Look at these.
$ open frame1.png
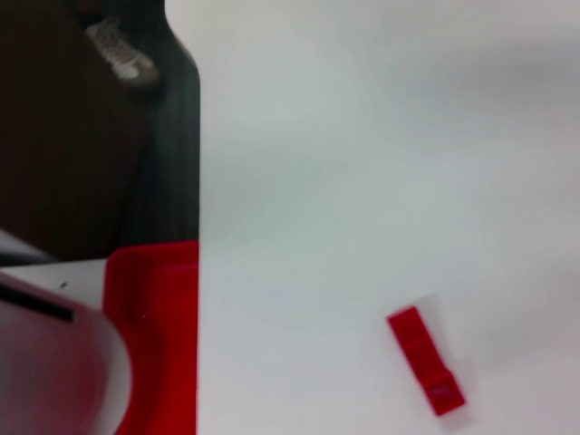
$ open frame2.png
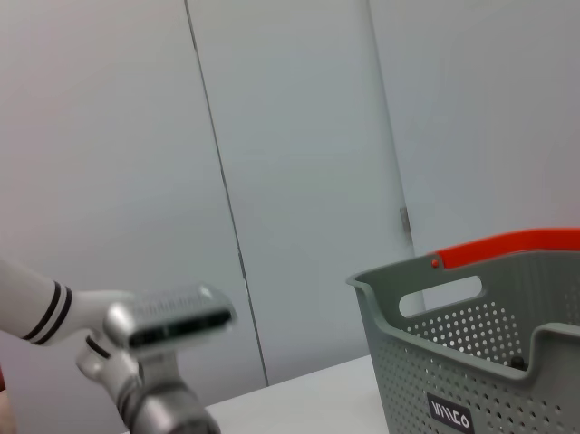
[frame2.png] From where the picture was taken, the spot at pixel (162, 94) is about 92.5 cm away.
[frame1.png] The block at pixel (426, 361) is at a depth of 26.5 cm.
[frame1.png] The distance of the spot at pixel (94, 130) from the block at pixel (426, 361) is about 93.1 cm.
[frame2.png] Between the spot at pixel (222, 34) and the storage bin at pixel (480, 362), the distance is 73.3 cm.
